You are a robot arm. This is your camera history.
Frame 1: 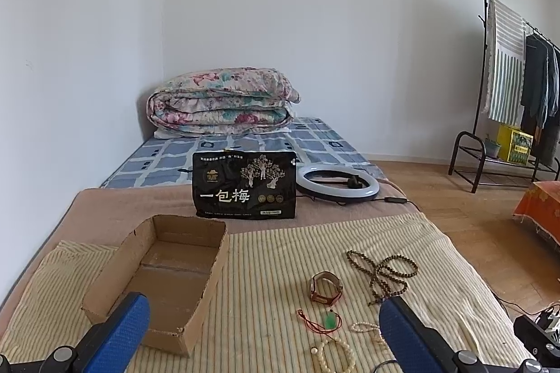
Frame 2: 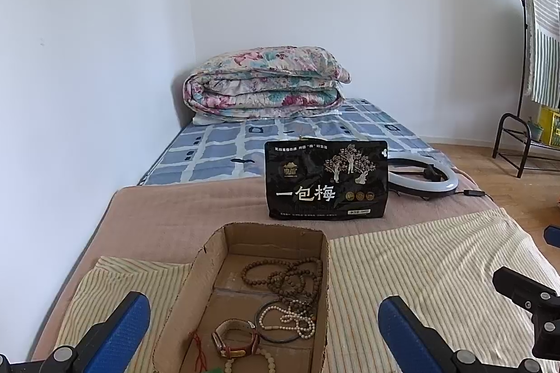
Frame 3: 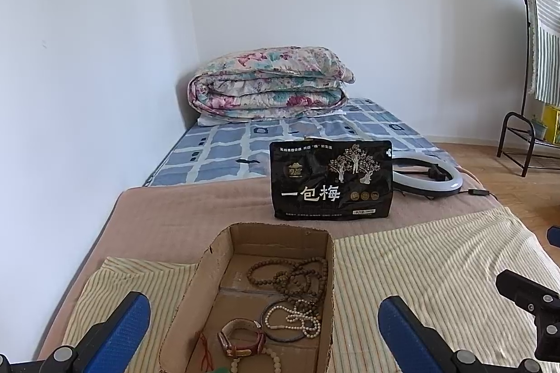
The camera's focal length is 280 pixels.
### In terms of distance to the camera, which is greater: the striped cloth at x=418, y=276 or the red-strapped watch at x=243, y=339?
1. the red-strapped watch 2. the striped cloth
2.

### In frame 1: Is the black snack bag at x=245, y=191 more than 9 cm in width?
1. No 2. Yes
2.

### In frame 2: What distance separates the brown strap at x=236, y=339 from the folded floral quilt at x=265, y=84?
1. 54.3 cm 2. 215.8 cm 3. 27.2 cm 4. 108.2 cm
4.

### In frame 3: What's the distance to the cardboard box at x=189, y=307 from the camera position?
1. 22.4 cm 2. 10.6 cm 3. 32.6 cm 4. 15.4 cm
3.

